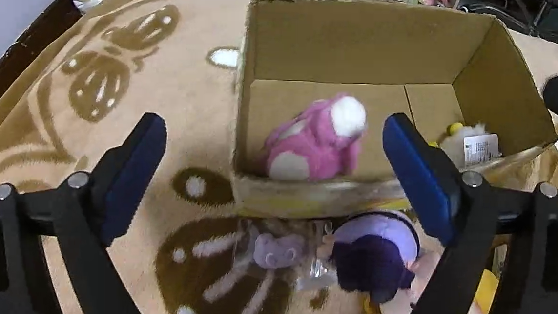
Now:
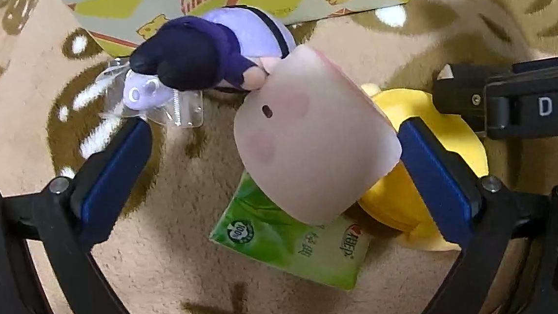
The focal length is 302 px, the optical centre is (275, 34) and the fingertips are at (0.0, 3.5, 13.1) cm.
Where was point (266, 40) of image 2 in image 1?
[413, 250]
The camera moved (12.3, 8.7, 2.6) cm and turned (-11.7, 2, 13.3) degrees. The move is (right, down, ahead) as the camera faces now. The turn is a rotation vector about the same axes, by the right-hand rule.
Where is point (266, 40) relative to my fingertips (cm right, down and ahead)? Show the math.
Match in image 1: (413, 250)
Lens distortion: too large to triangulate
Depth ≈ 15.8 cm
Right of the camera = (x - centre x) × depth / focal length = (266 - 275) × 15.8 / 302 = -0.5 cm
Down from the camera = (y - centre y) × depth / focal length = (40 - 34) × 15.8 / 302 = 0.3 cm
From the fingertips = (right, down, depth) - fingertips = (-0.5, 0.3, 15.8) - (0.0, 3.5, 13.1) = (-0.5, -3.2, 2.7) cm
Between the fingers? no
